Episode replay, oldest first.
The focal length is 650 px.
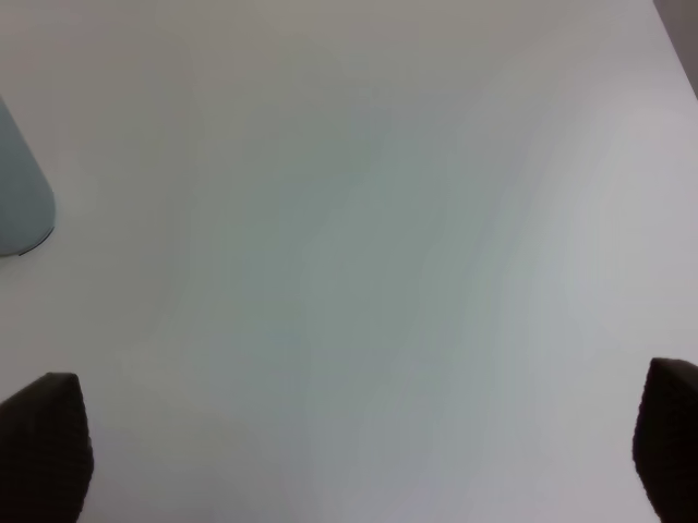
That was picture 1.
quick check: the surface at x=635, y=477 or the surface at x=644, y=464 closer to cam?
The surface at x=644, y=464.
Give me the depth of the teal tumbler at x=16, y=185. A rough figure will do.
~16 in.
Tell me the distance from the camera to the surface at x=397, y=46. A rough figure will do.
~23 in.
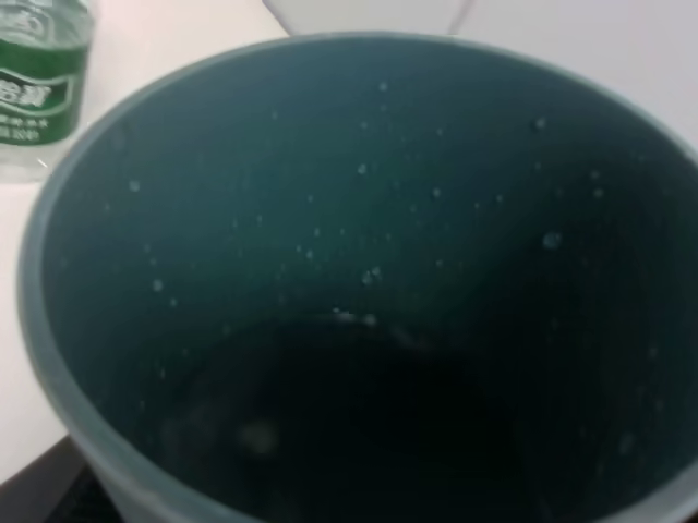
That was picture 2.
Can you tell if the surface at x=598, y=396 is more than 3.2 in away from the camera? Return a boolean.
True
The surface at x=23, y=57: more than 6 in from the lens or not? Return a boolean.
True
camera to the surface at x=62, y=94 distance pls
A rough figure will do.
~13 in.
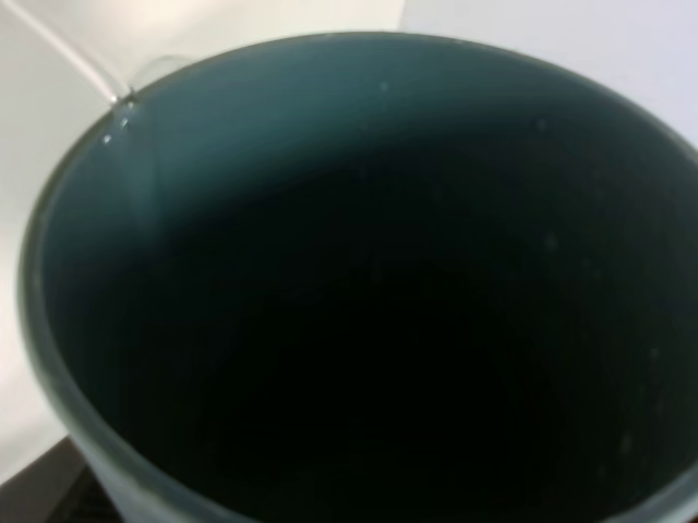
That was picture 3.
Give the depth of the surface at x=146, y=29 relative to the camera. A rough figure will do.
~12 in.
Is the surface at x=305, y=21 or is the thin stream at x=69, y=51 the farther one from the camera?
The surface at x=305, y=21.
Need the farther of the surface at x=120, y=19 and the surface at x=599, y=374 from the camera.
The surface at x=120, y=19.
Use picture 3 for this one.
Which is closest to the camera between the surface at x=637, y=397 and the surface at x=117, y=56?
The surface at x=637, y=397.
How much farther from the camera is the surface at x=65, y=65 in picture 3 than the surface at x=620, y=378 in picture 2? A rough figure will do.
6 in.
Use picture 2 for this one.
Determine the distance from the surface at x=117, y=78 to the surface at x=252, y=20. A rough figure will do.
~7 in.
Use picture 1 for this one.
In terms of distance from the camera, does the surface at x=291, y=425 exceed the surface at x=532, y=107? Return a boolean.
False
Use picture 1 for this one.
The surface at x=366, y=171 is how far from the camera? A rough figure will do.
~20 in.
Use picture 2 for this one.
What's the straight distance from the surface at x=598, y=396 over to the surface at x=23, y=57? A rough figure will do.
~12 in.
